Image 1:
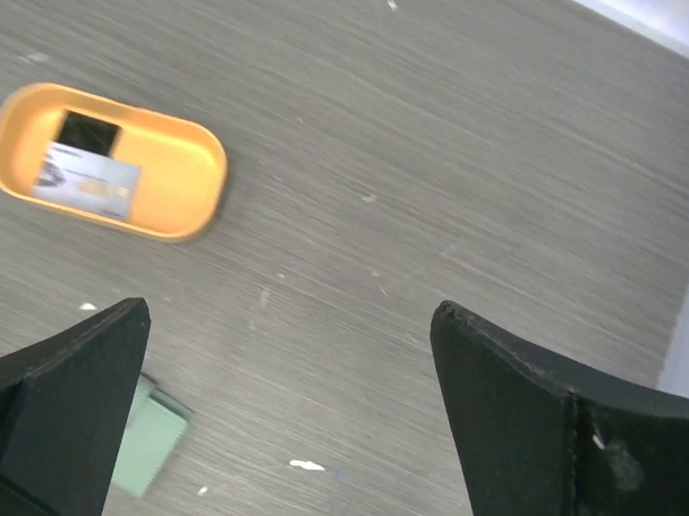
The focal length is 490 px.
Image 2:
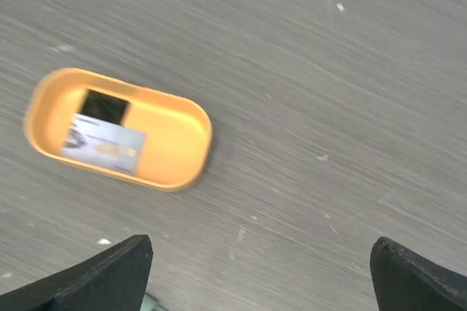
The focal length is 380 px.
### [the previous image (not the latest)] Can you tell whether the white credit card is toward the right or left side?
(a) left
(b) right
(a)

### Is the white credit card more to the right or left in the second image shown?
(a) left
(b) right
(a)

